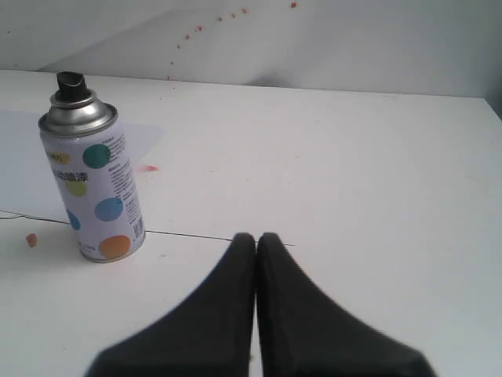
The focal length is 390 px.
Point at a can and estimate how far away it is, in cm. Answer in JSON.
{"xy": [93, 188], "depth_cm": 31.0}
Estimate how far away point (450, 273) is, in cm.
34.9
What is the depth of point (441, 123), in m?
0.59
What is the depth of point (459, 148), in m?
0.53
